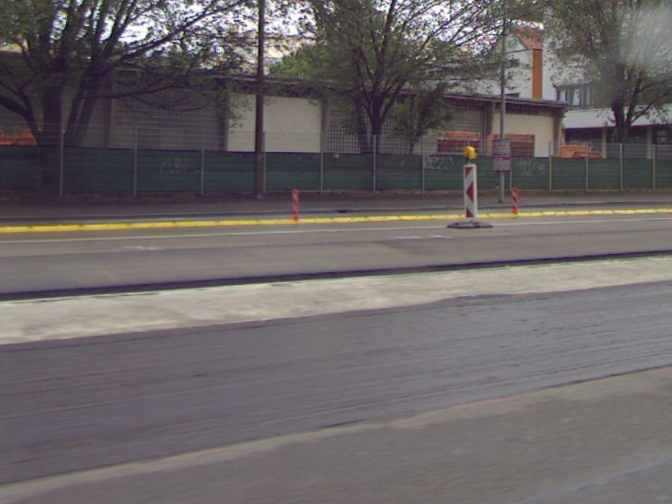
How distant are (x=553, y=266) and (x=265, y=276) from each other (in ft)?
13.9

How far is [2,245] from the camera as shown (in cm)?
1126

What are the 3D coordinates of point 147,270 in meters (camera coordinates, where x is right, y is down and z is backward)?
(-2.15, 0.20, -9.75)

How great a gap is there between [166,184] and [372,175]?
29.2 ft

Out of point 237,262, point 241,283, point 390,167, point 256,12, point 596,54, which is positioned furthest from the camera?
point 596,54

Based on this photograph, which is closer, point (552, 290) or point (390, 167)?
point (552, 290)

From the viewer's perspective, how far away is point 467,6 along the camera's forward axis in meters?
31.7

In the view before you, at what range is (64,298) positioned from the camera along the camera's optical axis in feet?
27.5

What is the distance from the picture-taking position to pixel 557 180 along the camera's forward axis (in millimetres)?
40373

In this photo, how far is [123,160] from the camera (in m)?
27.7

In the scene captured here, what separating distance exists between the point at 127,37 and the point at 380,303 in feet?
73.6

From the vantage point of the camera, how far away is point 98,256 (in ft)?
34.3

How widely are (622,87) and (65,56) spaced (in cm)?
2821

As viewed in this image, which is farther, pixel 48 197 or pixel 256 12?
pixel 48 197

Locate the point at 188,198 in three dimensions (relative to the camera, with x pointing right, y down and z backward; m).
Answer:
(-4.65, -1.61, -26.85)

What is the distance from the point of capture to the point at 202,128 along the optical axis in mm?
41329

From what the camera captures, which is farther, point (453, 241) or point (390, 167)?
point (390, 167)

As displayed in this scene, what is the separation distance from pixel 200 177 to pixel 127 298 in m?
21.2

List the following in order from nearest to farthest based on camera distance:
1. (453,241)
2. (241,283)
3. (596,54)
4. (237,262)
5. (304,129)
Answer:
(241,283) → (237,262) → (453,241) → (596,54) → (304,129)

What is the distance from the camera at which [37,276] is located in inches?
354

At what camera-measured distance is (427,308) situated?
345 inches

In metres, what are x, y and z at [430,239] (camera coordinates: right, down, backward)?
(1.41, -0.19, -13.46)

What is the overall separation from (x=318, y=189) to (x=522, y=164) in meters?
11.2
